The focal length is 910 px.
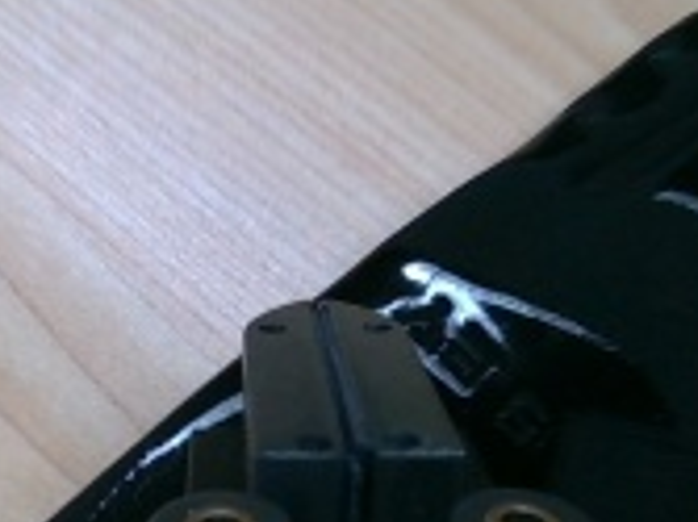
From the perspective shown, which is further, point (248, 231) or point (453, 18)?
point (453, 18)

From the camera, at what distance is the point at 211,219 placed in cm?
13.6

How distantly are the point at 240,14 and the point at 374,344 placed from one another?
0.271 feet

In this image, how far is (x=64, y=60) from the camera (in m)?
0.145

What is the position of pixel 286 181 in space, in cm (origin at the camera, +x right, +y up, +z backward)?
(-1.0, 1.2, -14.1)

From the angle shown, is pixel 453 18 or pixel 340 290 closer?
pixel 340 290

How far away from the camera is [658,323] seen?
0.116m

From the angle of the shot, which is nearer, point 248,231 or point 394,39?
point 248,231

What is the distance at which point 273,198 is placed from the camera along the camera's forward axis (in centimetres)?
14.0

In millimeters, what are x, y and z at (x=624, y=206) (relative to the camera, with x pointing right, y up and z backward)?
(38, 7, -131)

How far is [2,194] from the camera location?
133 millimetres

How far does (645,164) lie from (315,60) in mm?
54

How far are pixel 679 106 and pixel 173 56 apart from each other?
0.080 metres

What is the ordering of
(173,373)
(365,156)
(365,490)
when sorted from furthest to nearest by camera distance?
(365,156)
(173,373)
(365,490)

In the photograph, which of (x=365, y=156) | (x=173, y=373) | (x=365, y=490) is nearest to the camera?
(x=365, y=490)

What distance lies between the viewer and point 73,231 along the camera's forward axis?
0.433ft

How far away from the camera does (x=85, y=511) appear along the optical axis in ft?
0.315

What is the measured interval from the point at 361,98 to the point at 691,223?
2.11 inches

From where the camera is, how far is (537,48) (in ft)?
0.528

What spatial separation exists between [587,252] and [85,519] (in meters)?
0.072

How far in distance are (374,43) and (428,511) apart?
0.100m

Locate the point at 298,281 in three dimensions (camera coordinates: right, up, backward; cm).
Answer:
(-0.8, -0.3, -13.4)

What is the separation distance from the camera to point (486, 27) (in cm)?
16.1
